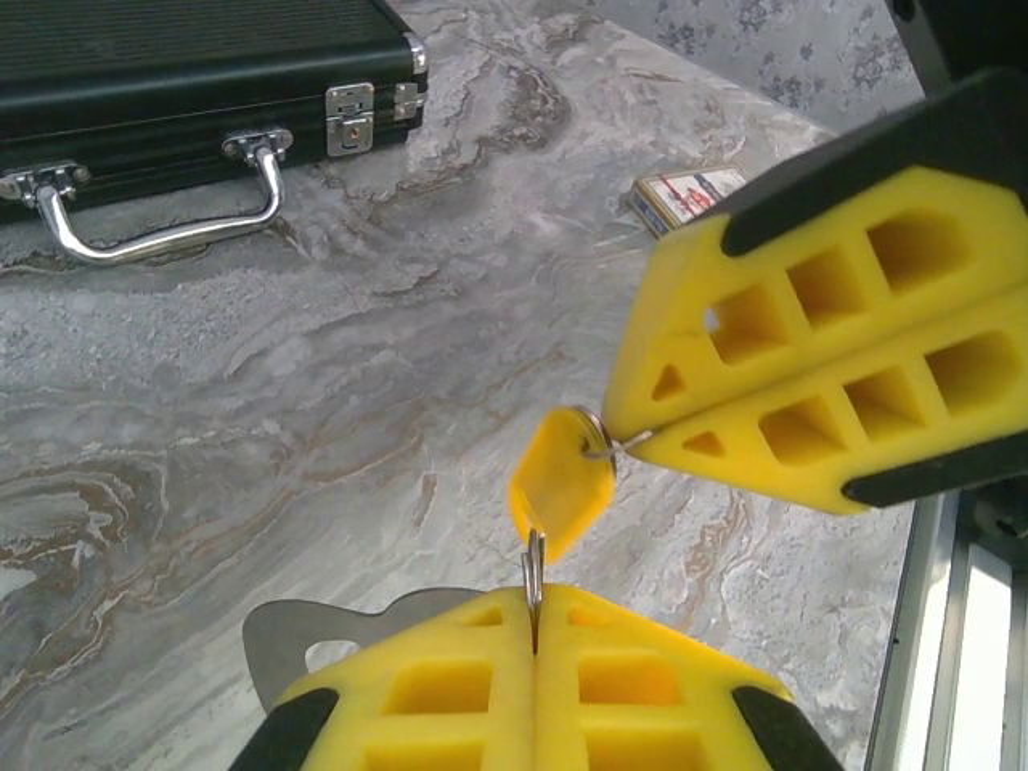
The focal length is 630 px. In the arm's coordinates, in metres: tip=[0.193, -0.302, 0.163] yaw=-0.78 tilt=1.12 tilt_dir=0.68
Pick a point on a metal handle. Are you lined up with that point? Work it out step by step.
Metal handle: pixel (153, 211)
Spot straight below the gripper: (436, 759)
Gap right in the image ≈ -0.165 m
Gap up in the image ≈ 0.234 m
Image right, in the arm's axes = (cos(yaw), sin(yaw)) = (cos(-0.78), sin(-0.78)) = (0.711, -0.703)
Image up, in the arm's axes = (-sin(yaw), cos(yaw)) = (0.703, 0.711)
Move = gap right * image right + gap up * image up = -0.165 * (0.711, -0.703) + 0.234 * (0.703, 0.711) = (0.047, 0.282) m
Goal = tip + move = (0.193, -0.302) + (0.047, 0.282) = (0.240, -0.020) m
Length of the move = sqrt(0.047^2 + 0.282^2) = 0.286 m
Lined up (within 0.02 m)? 0.286 >= 0.02, so no
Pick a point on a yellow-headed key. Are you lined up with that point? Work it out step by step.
Yellow-headed key: pixel (562, 484)
Spot straight below the gripper: (436, 759)
Gap right in the image ≈ 0.009 m
Gap up in the image ≈ 0.028 m
Image right, in the arm's axes = (cos(yaw), sin(yaw)) = (cos(-0.78), sin(-0.78)) = (0.711, -0.703)
Image up, in the arm's axes = (-sin(yaw), cos(yaw)) = (0.703, 0.711)
Move = gap right * image right + gap up * image up = 0.009 * (0.711, -0.703) + 0.028 * (0.703, 0.711) = (0.026, 0.014) m
Goal = tip + move = (0.193, -0.302) + (0.026, 0.014) = (0.219, -0.288) m
Length of the move = sqrt(0.026^2 + 0.014^2) = 0.030 m
Lined up (within 0.02 m)? 0.030 >= 0.02, so no
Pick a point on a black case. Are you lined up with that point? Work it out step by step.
Black case: pixel (195, 66)
Spot straight below the gripper: (436, 759)
Gap right in the image ≈ -0.141 m
Gap up in the image ≈ 0.262 m
Image right, in the arm's axes = (cos(yaw), sin(yaw)) = (cos(-0.78), sin(-0.78)) = (0.711, -0.703)
Image up, in the arm's axes = (-sin(yaw), cos(yaw)) = (0.703, 0.711)
Move = gap right * image right + gap up * image up = -0.141 * (0.711, -0.703) + 0.262 * (0.703, 0.711) = (0.084, 0.285) m
Goal = tip + move = (0.193, -0.302) + (0.084, 0.285) = (0.277, -0.017) m
Length of the move = sqrt(0.084^2 + 0.285^2) = 0.297 m
Lined up (within 0.02 m)? 0.297 >= 0.02, so no
